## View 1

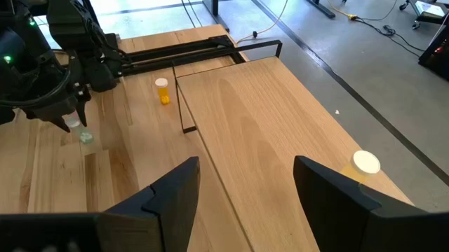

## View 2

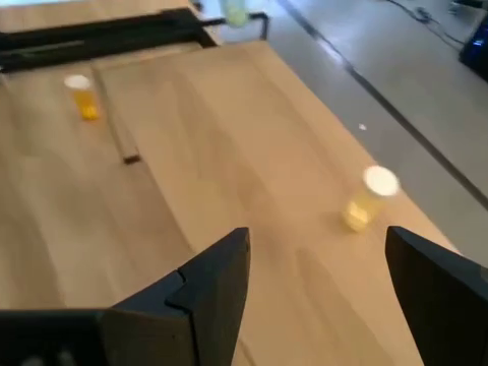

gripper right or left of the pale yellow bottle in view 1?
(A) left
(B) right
(A)
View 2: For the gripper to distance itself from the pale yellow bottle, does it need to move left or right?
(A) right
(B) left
(B)
